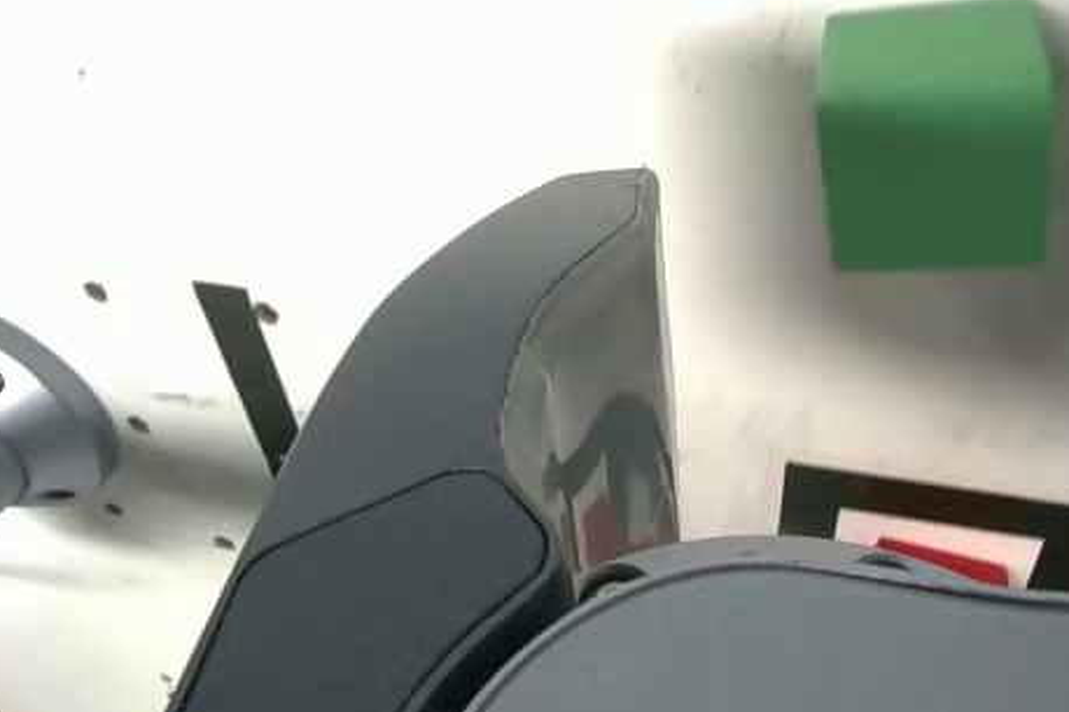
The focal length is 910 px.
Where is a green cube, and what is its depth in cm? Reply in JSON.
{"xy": [934, 131], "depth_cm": 16.2}
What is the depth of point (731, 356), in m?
0.257
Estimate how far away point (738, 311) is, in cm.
24.7
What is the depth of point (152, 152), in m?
0.260
